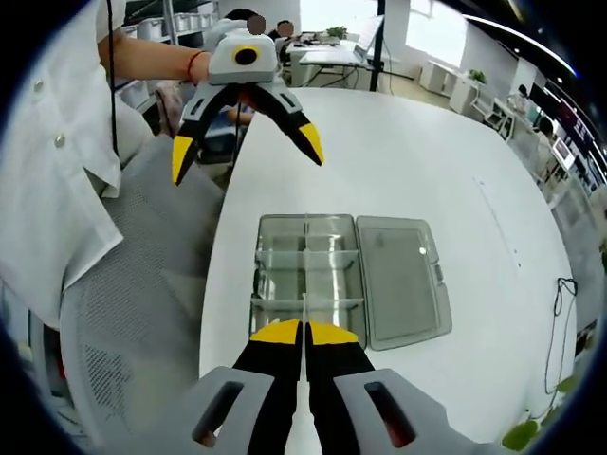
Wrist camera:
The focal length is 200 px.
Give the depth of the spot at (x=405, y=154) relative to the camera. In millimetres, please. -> 389
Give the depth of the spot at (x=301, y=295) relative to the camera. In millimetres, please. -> 239
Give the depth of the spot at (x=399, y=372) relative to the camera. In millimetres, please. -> 181
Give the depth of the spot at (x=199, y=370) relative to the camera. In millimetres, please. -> 192
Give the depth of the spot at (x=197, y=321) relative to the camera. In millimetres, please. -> 231
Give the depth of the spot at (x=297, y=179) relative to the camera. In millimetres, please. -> 341
